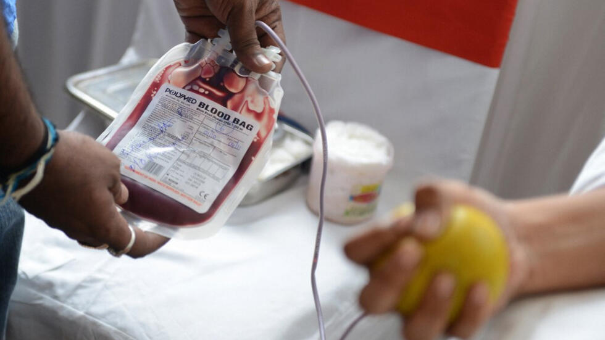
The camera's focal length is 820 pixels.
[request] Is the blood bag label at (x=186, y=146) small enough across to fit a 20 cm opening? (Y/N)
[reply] Y
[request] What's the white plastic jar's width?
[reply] Roughly 10.1 cm
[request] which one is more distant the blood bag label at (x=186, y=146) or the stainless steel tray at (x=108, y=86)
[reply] The stainless steel tray
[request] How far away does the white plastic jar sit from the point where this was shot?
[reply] Roughly 80.5 cm
